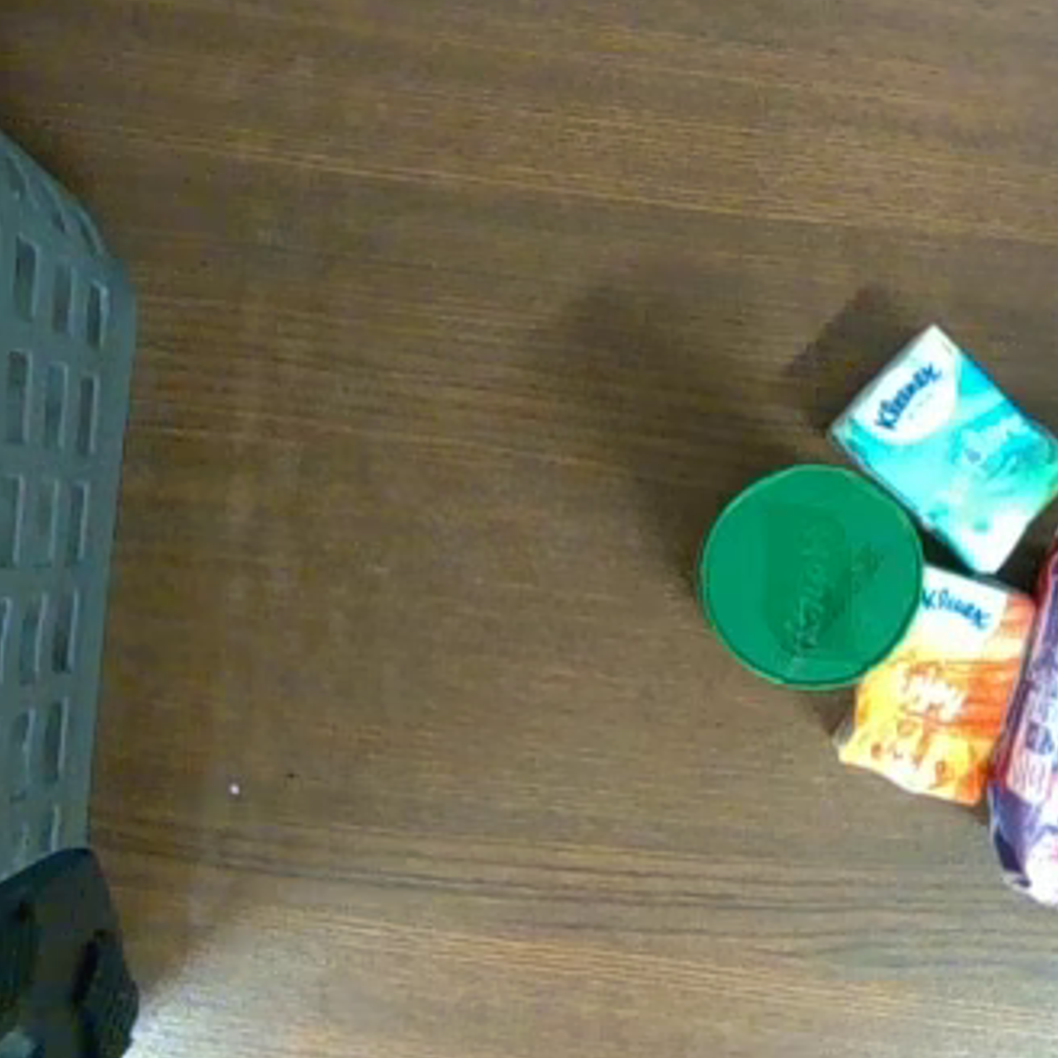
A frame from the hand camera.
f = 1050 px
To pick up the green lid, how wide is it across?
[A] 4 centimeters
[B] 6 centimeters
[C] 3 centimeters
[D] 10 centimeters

B

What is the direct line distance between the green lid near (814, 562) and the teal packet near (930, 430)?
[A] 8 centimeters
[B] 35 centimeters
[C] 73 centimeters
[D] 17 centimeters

A

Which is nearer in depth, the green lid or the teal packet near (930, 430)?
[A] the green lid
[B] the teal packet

A

